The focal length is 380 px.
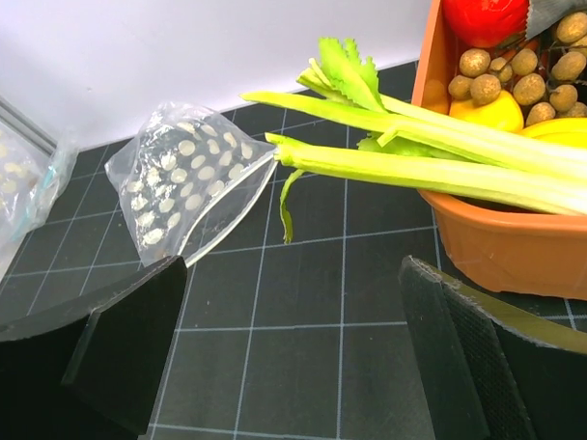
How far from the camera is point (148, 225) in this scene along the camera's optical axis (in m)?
0.60

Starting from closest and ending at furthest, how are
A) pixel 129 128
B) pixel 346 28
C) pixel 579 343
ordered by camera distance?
1. pixel 579 343
2. pixel 346 28
3. pixel 129 128

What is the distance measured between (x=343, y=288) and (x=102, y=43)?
57.0 centimetres

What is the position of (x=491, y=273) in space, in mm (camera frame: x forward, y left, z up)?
(309, -164, -44)

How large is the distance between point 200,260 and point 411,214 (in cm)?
28.8

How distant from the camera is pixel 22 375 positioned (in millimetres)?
63

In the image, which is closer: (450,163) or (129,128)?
(450,163)

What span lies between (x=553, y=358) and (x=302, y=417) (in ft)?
1.15

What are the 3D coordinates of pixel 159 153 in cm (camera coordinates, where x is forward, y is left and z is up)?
(64.0, 22.6, 11.2)

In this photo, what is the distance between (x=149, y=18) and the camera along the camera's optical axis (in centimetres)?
58.8

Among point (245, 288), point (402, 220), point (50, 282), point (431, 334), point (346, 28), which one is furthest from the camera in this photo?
point (50, 282)

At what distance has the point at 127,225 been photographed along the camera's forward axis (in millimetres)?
604

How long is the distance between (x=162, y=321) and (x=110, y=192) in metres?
0.65

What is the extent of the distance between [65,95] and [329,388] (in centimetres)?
73.3

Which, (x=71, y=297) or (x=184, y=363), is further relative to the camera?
(x=71, y=297)

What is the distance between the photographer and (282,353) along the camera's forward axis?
1.336 ft

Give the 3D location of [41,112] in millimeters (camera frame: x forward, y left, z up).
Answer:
(784, 521, 223)

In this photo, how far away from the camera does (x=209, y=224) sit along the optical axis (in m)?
0.56

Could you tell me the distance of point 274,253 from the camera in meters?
0.48

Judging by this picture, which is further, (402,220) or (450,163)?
(402,220)

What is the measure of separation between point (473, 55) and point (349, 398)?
13.81 inches

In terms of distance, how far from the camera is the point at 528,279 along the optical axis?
0.957 feet

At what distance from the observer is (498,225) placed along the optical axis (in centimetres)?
22.3
